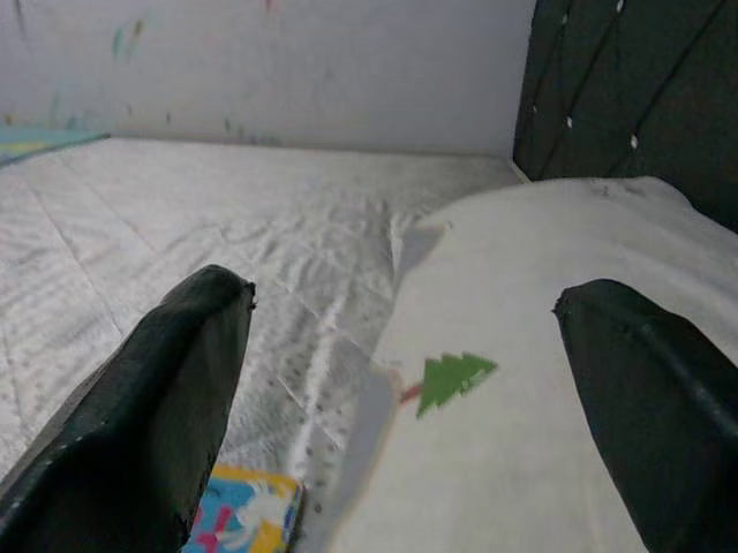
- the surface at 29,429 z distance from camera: 14.8 inches
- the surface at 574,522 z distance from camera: 6.6 inches
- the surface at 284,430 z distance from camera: 15.5 inches
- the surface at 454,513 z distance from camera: 7.4 inches
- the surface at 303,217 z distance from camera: 33.4 inches
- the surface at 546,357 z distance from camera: 9.2 inches
